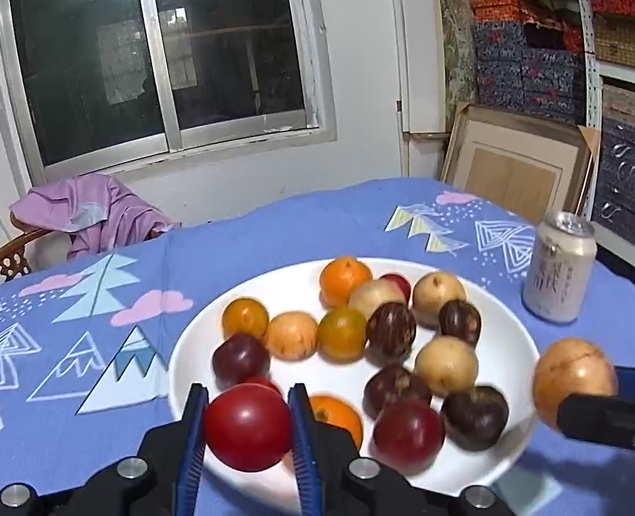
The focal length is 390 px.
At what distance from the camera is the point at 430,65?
139.4 centimetres

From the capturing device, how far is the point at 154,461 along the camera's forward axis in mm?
74

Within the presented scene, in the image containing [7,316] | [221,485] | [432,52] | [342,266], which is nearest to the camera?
[221,485]

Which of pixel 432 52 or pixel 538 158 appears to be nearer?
pixel 538 158

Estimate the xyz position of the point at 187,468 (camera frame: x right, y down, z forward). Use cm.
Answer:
(-2.8, 4.8, 7.5)

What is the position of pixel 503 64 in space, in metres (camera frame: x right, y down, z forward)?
(0.778, -0.780, 1.277)

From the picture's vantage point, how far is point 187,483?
7.0 centimetres

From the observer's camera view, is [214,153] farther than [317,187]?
No

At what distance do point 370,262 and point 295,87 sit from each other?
125.5 centimetres

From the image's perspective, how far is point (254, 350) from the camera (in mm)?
240

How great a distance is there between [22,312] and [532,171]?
1.382m

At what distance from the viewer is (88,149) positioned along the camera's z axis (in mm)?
1219

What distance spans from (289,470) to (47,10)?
1.586 metres

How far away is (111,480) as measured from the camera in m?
0.062

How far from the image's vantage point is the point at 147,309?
35.8 cm

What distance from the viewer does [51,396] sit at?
251 mm

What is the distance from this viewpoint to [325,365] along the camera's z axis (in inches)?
10.82

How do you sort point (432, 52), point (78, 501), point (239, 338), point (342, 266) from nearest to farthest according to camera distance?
point (78, 501) → point (239, 338) → point (342, 266) → point (432, 52)

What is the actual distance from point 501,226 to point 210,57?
120.9 cm

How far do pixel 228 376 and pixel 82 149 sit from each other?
136.2 centimetres

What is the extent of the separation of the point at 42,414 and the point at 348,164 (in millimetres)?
1393

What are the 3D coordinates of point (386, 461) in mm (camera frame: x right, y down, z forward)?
(40, 104, 179)

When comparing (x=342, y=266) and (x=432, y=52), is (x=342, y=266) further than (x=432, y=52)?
No
